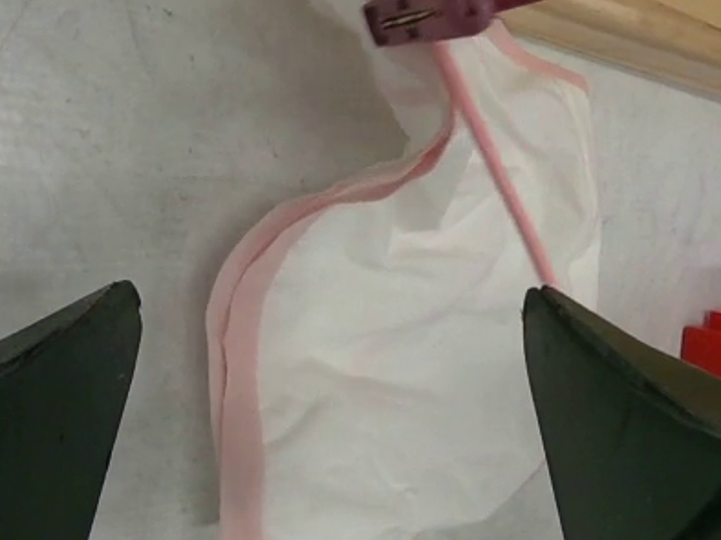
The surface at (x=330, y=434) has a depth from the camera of 30.3 centimetres.
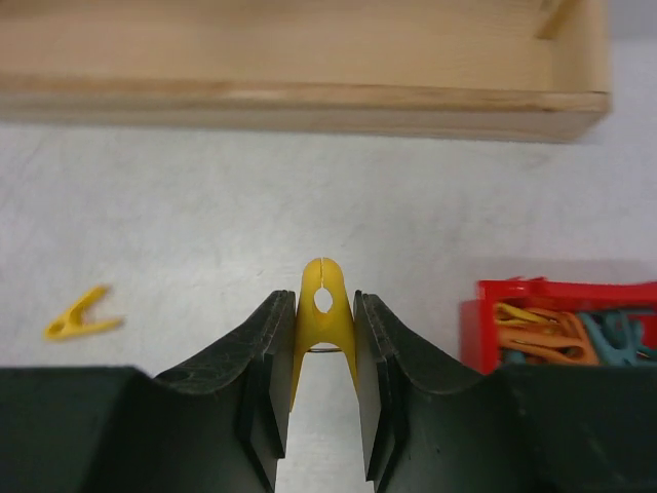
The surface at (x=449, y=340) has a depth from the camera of 31.3 centimetres.
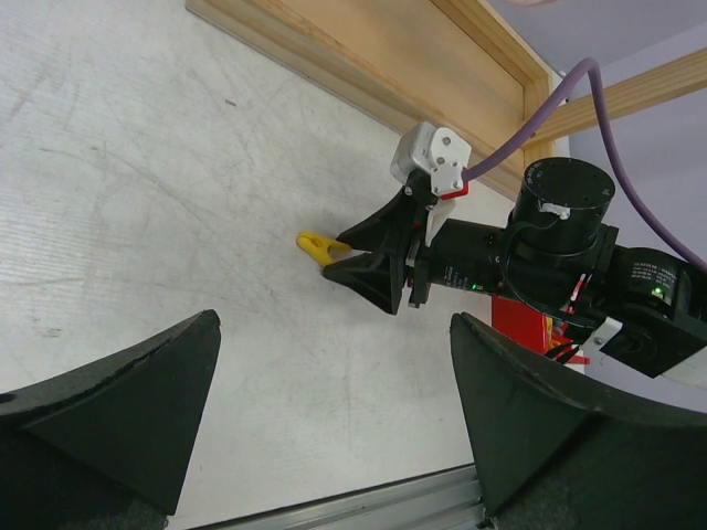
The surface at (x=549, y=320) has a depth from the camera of 59.3 centimetres.
